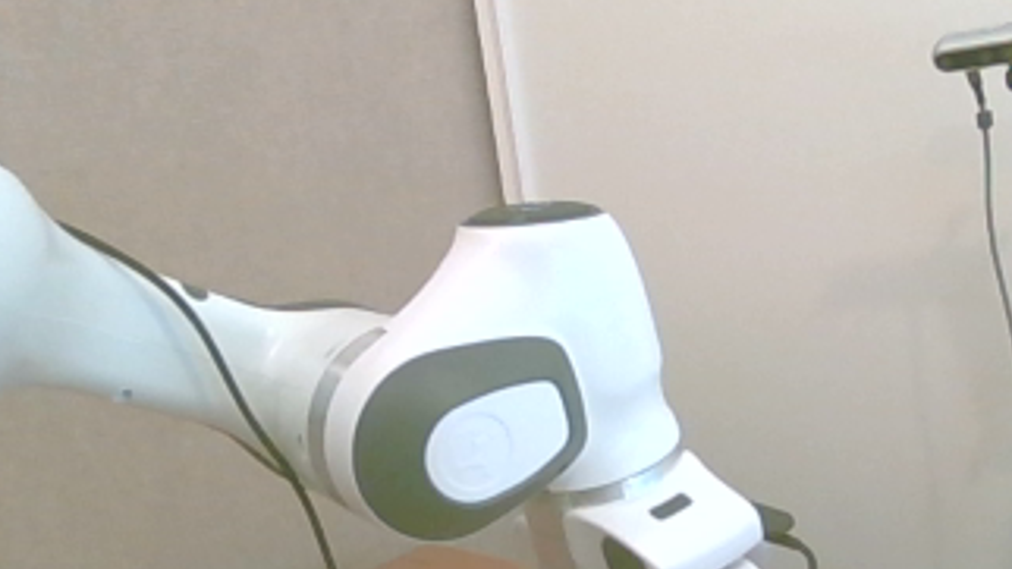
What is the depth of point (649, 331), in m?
0.587
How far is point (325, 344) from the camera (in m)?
0.574
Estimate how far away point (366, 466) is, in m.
0.515
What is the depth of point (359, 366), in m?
0.532
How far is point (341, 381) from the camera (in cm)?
53.5
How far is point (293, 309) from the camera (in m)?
0.620
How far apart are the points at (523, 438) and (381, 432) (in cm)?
6.1
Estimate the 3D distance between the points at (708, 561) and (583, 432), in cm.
8.3
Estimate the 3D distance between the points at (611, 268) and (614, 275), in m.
0.003
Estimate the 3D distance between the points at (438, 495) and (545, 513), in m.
0.096
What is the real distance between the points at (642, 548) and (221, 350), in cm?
21.9
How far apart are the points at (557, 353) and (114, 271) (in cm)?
19.7
